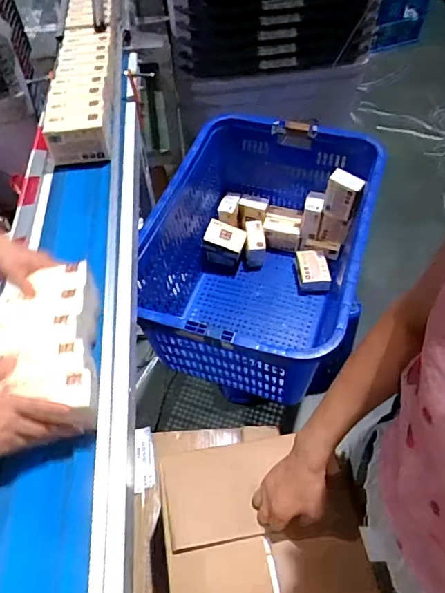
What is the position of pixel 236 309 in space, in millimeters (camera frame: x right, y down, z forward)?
(40, 36, 1274)

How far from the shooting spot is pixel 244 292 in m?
1.309

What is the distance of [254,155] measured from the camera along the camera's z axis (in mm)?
1270

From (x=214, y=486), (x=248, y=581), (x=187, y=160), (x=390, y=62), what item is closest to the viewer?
(x=248, y=581)

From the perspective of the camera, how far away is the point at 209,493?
0.631 metres

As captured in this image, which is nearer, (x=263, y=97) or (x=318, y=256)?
(x=318, y=256)

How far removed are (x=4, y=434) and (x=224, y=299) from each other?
2.727 feet

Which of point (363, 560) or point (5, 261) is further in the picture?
point (5, 261)

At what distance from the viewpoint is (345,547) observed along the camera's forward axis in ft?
1.940

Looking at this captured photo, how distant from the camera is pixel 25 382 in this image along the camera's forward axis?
56.1 centimetres

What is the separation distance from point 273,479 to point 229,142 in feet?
3.001

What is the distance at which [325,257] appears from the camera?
1261 millimetres

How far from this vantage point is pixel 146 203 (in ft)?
4.165

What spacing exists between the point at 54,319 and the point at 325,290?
82.5 centimetres

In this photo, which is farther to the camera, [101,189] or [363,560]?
[101,189]

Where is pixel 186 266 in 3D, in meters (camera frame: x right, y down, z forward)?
(-0.101, -0.085, 1.268)

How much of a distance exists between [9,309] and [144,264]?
531mm

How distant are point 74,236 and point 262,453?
670 millimetres

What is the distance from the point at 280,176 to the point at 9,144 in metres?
1.179

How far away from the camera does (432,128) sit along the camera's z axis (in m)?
1.839

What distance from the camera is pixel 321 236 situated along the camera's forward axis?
127.8cm

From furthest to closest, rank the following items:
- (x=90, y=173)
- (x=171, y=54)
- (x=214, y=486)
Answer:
(x=171, y=54), (x=90, y=173), (x=214, y=486)

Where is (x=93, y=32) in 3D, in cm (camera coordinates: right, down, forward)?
(-32.2, -66.0, 111.9)
